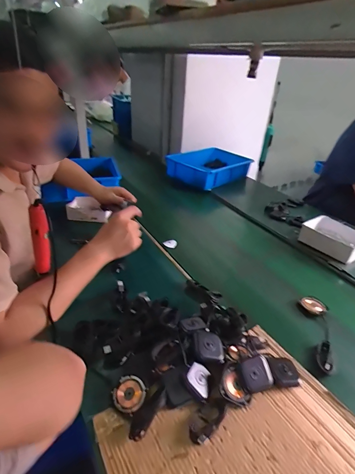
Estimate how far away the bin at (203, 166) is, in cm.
139.6
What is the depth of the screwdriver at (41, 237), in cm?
58.2
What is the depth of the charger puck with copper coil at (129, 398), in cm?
46.8
